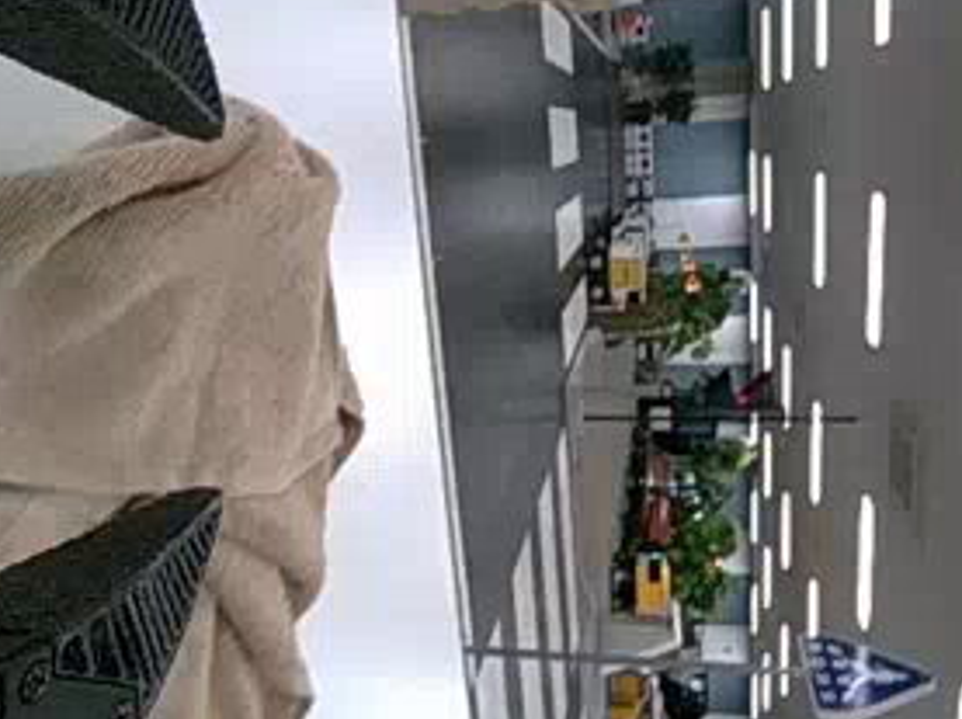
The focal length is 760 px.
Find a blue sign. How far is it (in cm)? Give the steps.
Location: (863, 682)
Endpoints: (811, 685), (910, 665)
Size in the image = √((910 − 811)² + (685 − 665)²) = 101 px
Real size ≈ 43.2 cm
Distance from the camera = focal length × real size / size in the image = 760 × 43.2 / 101 = 325.1 cm
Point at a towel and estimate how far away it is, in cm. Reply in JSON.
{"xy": [116, 356], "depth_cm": 27.5}
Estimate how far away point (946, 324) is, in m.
4.65
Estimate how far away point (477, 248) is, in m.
4.16
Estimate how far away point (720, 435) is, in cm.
1352.5
